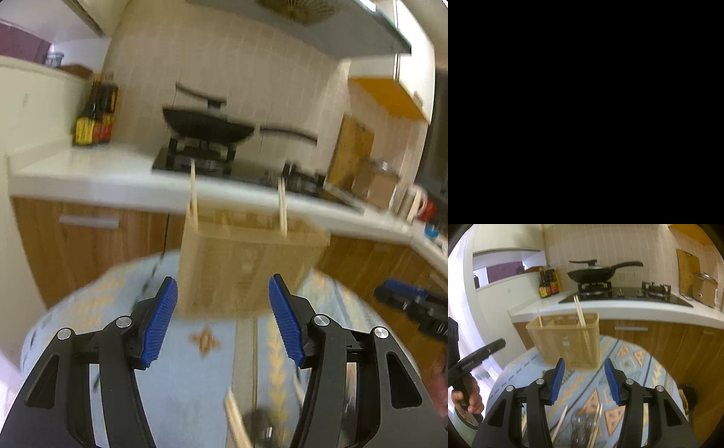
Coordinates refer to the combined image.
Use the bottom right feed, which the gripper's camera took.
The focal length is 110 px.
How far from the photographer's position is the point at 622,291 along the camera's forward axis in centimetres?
57.6

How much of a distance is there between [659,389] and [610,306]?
14.05 inches

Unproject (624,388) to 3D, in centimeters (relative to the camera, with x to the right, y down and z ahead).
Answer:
(3.0, 4.1, 7.1)

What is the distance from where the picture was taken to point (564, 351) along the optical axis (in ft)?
0.85

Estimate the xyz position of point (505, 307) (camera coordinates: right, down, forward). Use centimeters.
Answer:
(-50.7, -18.3, 51.3)

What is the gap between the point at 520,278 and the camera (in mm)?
588

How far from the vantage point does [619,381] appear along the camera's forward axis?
7.8cm

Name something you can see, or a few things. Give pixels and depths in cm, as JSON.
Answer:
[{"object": "single chopstick", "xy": [540, 320], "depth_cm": 29.0}, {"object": "tan perforated utensil basket", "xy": [569, 341], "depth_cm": 23.8}]

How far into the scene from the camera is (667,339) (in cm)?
39.0

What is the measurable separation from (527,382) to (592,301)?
1.359 feet

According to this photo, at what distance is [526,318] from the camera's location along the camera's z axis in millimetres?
519

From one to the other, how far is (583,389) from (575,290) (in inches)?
32.95

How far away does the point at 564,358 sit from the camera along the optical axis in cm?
27.7

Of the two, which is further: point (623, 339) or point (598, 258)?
point (598, 258)

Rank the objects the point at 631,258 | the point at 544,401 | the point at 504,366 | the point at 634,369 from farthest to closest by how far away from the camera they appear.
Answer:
the point at 631,258 > the point at 504,366 > the point at 634,369 > the point at 544,401

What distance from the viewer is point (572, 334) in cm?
22.5

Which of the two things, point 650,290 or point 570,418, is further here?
point 650,290

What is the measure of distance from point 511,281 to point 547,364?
0.63m
